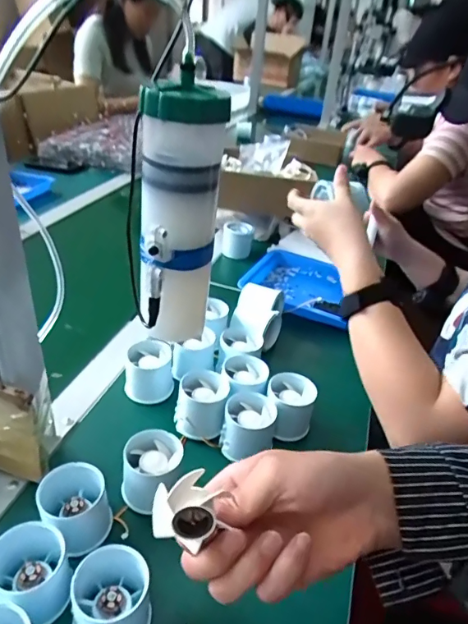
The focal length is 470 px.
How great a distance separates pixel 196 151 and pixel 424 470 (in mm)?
263

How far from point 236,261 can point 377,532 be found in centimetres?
62.3

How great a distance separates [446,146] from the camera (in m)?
1.21

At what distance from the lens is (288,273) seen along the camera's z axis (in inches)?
33.23

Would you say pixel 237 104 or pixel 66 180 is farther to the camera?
pixel 237 104

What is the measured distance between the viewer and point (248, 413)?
0.48 meters

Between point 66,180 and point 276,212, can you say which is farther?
point 66,180

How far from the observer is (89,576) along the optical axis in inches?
13.85

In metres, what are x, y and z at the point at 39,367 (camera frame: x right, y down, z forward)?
(-0.172, 0.049, 0.412)

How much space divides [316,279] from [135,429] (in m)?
0.45

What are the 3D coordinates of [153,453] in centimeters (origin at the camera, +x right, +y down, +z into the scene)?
(-7.4, 12.9, 42.7)

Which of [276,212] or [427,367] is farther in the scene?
[276,212]

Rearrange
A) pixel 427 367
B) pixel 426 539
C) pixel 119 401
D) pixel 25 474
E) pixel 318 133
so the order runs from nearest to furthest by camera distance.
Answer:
1. pixel 426 539
2. pixel 25 474
3. pixel 427 367
4. pixel 119 401
5. pixel 318 133

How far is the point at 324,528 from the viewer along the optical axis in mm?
297

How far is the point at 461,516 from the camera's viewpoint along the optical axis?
309mm

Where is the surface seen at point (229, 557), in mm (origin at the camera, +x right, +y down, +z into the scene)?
(-3, 142, 271)

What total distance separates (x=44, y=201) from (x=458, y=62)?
107.7 cm

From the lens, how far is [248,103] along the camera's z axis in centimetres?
250.0

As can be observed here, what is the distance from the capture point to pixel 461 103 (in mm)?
523

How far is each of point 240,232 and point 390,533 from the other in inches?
24.82

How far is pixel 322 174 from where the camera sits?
1449 mm

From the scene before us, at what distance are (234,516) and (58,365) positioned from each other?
2.943 ft

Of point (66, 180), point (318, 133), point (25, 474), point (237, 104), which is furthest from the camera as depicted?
point (237, 104)
